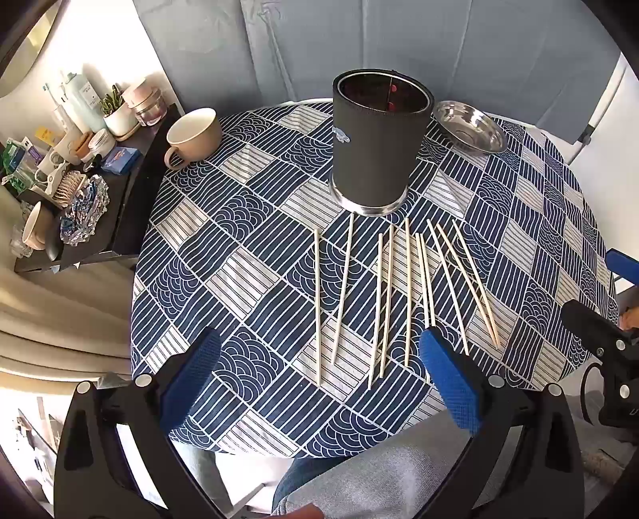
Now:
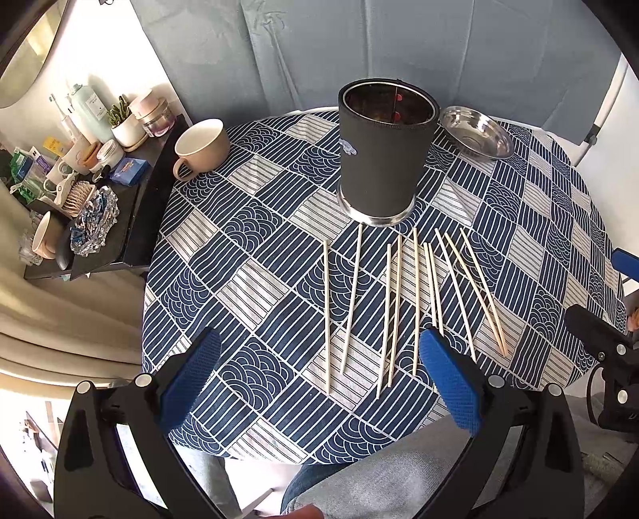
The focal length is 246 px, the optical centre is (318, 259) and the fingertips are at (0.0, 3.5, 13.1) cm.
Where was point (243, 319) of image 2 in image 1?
[232, 308]
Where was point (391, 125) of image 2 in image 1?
[385, 113]
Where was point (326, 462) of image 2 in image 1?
[317, 456]
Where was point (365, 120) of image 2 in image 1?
[359, 107]
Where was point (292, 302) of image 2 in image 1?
[282, 291]
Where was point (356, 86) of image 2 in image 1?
[351, 76]
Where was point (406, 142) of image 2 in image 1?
[400, 129]
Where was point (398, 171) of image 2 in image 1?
[391, 160]
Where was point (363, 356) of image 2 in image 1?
[354, 346]
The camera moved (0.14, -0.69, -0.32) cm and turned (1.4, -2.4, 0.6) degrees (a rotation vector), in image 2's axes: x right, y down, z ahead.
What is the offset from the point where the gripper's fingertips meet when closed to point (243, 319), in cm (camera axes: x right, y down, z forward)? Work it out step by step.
Match in image 1: (232, 308)
Lens distortion: small
Without the rotation = (232, 308) rotated by (-1.4, 2.4, -0.6) degrees = (244, 314)
Shift in y = 314 - 319 = -5 px, too small to triangulate
Estimated depth ≈ 29.3 cm
Right of the camera ≈ -9.4 cm
Down from the camera ≈ 7.5 cm
From the fingertips = (right, down, depth) - fingertips = (-9.4, 7.5, 29.3) - (0.0, 3.5, 13.1) = (-9.4, 4.0, 16.2) cm
Between the fingers? no
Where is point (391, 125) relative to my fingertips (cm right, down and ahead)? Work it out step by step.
Match in image 1: (385, 113)
Lens distortion: too large to triangulate
Estimated depth ≈ 18.7 cm
Right of the camera ≈ 6.4 cm
Down from the camera ≈ -11.8 cm
From the fingertips = (right, down, depth) - fingertips = (6.4, -11.8, 18.7) - (0.0, 3.5, 13.1) = (6.4, -15.3, 5.6) cm
Between the fingers? no
